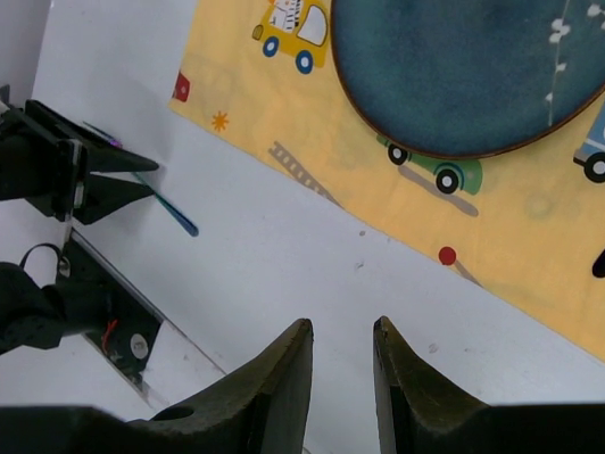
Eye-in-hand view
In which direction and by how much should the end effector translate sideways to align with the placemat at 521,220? Something like 11.8cm to the right.
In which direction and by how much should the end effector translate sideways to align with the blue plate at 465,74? Something like 8.1cm to the right.
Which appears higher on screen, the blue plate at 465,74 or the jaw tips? In the image, the blue plate at 465,74 appears higher than the jaw tips.
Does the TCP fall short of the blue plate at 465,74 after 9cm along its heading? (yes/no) yes
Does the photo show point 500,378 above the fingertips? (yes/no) No.
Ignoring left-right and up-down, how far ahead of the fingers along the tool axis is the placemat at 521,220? Roughly 14.1cm ahead of the tips.
